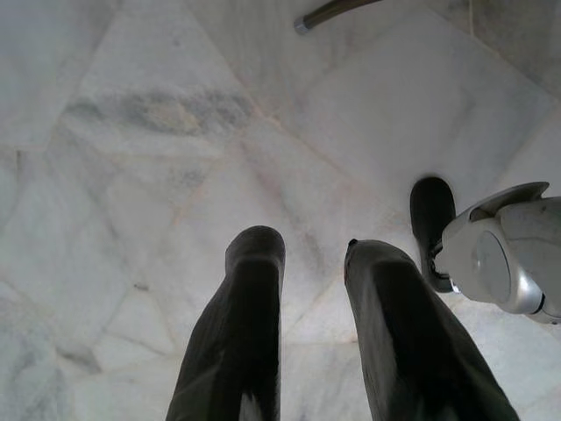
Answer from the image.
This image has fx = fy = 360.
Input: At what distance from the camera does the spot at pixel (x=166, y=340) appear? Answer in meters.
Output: approximately 0.760 m
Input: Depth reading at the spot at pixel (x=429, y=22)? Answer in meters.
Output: approximately 0.579 m
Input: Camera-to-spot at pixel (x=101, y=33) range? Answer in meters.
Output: approximately 0.705 m
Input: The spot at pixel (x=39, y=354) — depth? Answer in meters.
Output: approximately 0.838 m
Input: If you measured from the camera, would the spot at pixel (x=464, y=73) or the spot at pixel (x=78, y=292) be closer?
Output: the spot at pixel (x=464, y=73)
